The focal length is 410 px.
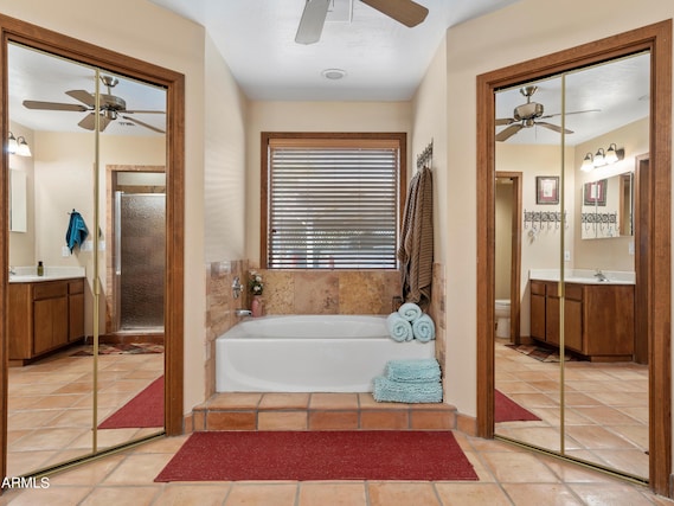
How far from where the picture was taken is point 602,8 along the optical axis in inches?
78.4

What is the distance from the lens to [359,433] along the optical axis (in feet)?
8.07

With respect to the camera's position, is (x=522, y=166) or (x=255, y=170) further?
(x=255, y=170)

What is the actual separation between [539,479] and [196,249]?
7.30ft

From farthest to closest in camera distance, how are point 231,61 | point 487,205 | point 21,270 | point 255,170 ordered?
1. point 255,170
2. point 231,61
3. point 487,205
4. point 21,270

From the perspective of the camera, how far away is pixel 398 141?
3837mm

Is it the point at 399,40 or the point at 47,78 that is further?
the point at 399,40

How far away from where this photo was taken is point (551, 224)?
2.22 metres

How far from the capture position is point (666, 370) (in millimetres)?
1818

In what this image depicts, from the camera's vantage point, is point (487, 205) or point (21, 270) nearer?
point (21, 270)

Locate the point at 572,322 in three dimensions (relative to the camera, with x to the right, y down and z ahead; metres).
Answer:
(1.29, 0.38, 2.20)

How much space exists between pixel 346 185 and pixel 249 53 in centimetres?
143

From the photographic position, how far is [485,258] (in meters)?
2.40

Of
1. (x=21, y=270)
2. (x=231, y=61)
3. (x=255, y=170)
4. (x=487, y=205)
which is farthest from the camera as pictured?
(x=255, y=170)

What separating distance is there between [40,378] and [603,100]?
10.3 feet

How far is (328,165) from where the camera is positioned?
3.87m

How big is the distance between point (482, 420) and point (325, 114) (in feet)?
9.32

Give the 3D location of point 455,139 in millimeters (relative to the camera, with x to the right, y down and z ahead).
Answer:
(734, -703, 2512)

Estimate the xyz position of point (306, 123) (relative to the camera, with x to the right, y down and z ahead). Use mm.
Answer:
(-284, -1201, 3802)

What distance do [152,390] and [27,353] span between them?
0.66 m

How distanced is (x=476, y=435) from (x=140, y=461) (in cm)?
188

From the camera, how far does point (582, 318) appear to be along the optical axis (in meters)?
2.18

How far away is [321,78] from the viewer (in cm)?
328
